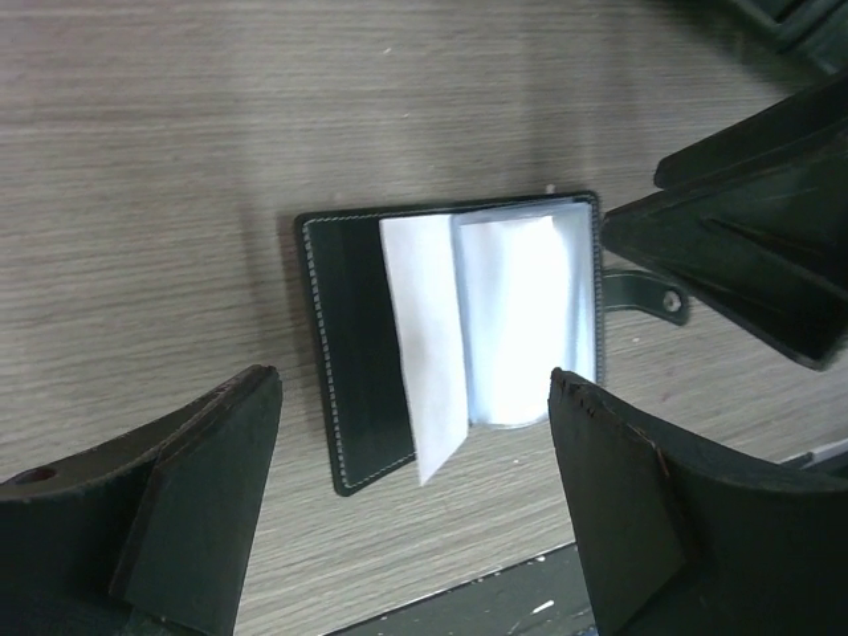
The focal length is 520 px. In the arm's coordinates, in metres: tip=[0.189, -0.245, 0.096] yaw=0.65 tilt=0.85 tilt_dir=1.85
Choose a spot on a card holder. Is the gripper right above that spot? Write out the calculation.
Card holder: pixel (346, 284)
Going straight down, the gripper lands at: (368, 360)
Gap right in the image ≈ -0.008 m
Gap up in the image ≈ 0.027 m
Image right, in the arm's axes = (cos(yaw), sin(yaw)) = (cos(0.65), sin(0.65)) = (0.796, 0.605)
Image up, in the arm's axes = (-sin(yaw), cos(yaw)) = (-0.605, 0.796)
Move = gap right * image right + gap up * image up = -0.008 * (0.796, 0.605) + 0.027 * (-0.605, 0.796) = (-0.023, 0.017) m
Goal = tip + move = (0.189, -0.245) + (-0.023, 0.017) = (0.166, -0.228) m
Length of the move = sqrt((-0.023)^2 + 0.017^2) = 0.029 m
Lined up (within 0.02 m)? 0.029 >= 0.02, so no
